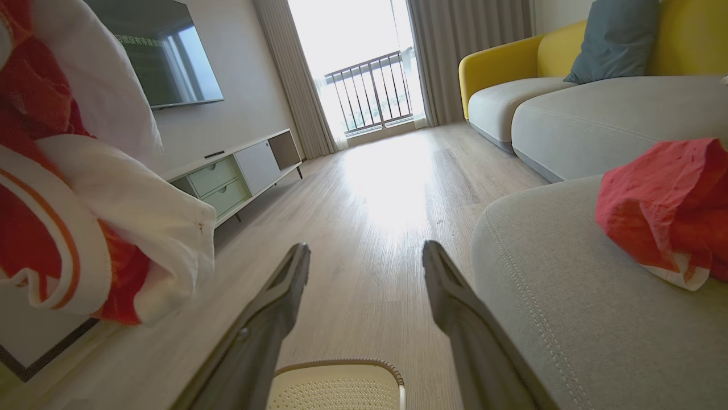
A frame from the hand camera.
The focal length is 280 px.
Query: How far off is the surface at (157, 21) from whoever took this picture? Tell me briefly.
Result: Around 1.73 m.
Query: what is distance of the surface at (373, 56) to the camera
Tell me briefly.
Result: Close to 3.22 m.
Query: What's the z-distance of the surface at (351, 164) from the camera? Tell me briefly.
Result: The surface at (351, 164) sits about 2.73 m away.
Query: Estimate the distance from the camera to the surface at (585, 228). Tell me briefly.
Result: Looks like 0.35 m.
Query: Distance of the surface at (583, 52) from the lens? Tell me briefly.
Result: Looks like 1.38 m.
